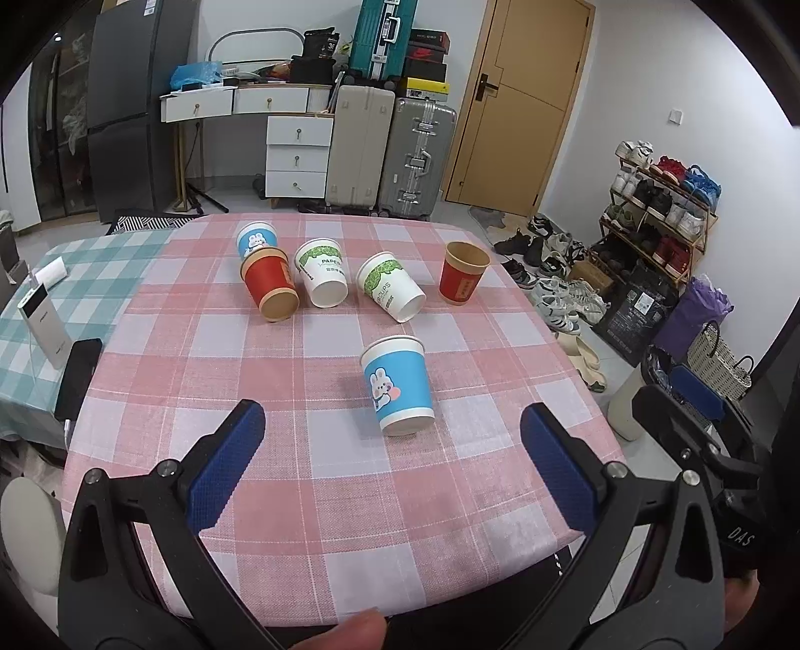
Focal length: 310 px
For my lab report, what is the width of the red cup at (464, 273)? A rough figure will do.

roughly 6 cm

Distance from the pink checked tablecloth at (320, 480) to the red cup at (464, 273)? A rough figure will do.

roughly 35 cm

At what distance from the camera does the red cup at (464, 273) appear? A rough figure will do.

roughly 45 cm

Let me know the depth of the pink checked tablecloth at (320, 480). A rough figure will do.

roughly 25 cm

